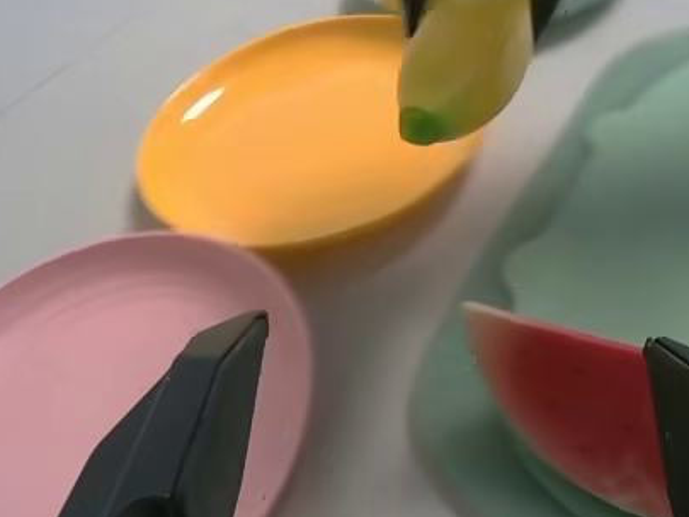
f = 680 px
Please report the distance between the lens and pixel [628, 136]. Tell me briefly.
The image puts pixel [628, 136] at a depth of 340 mm.
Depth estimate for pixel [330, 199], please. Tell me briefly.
Pixel [330, 199] appears at a camera distance of 362 mm.
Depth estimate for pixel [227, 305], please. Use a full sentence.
Seen from the camera, pixel [227, 305] lies at a depth of 324 mm.
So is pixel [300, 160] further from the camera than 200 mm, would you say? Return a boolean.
true
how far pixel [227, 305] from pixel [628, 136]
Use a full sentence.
Pixel [628, 136] lies at a distance from pixel [227, 305] of about 220 mm.
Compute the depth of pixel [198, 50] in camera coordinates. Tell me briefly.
Looking through the camera, pixel [198, 50] is about 517 mm away.
